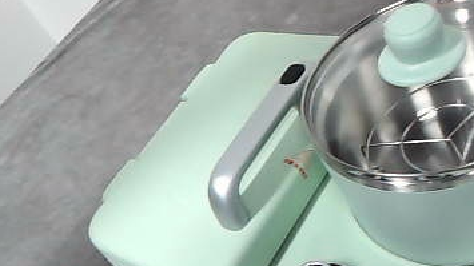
Tell me the width of the mint-green knob near (425,50) in the real world. Answer in cm.
Answer:
4.2 centimeters
What is the Euclidean distance between the mint-green knob near (425,50) and the lid near (446,114) in cm?
Answer:
9.0 centimeters
Please tell me the depth of the mint-green knob near (425,50) as seen from the camera. Answer in cm.
Answer:
32.5 centimeters
How much distance separates the camera from the lid near (446,114) in cm?
Answer:
40.2 centimeters
